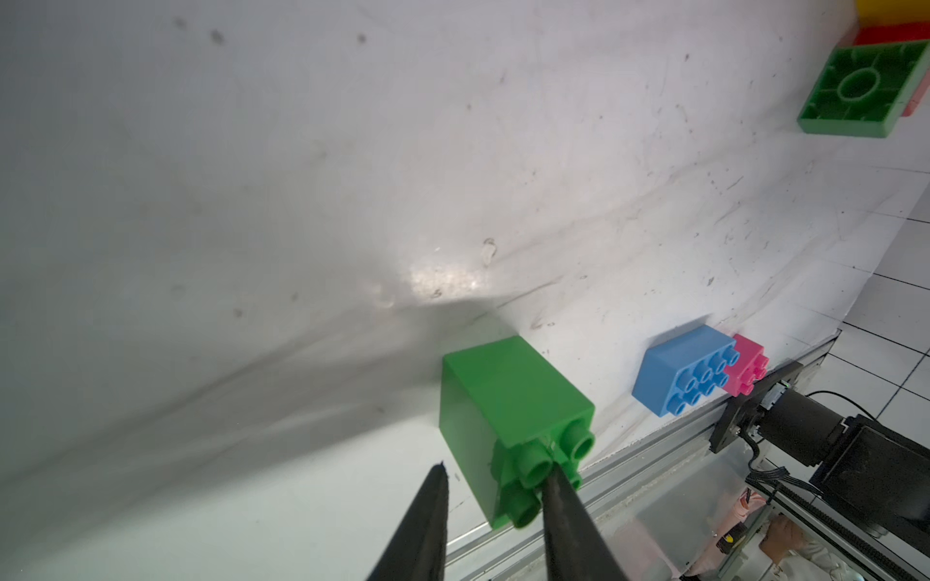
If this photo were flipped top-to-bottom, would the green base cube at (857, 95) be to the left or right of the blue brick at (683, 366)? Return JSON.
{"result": "right"}

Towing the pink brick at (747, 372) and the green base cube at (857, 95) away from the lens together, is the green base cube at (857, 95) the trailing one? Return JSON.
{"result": "yes"}

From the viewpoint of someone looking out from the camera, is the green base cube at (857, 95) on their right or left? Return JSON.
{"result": "right"}

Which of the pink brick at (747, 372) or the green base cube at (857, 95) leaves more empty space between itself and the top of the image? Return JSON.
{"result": "the pink brick"}

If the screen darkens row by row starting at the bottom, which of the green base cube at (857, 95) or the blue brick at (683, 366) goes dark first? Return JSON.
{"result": "the blue brick"}

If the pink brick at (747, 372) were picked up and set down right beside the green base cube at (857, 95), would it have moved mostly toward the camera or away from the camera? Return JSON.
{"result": "toward the camera"}

